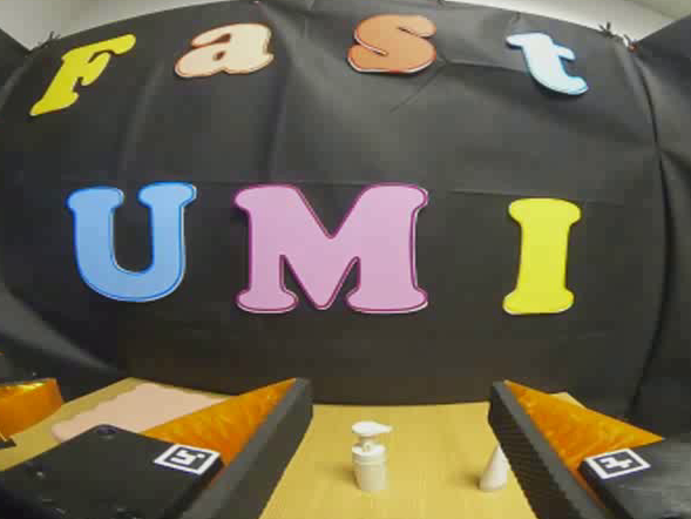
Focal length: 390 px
Question: Figure out whether the white cone-shaped tube at (x=494, y=469) or point (x=302, y=94) is nearer the camera.
Answer: white cone-shaped tube at (x=494, y=469)

Question: Straight-line distance, point (x=246, y=161) to the white cone-shaped tube at (x=494, y=469) (m)?
Answer: 0.770

Question: I want to know how far the white pump bottle at (x=370, y=453) is from the camera. (Unit: m)
Answer: 0.456

Question: distance from camera to point (x=490, y=1) (m)?
Answer: 1.010

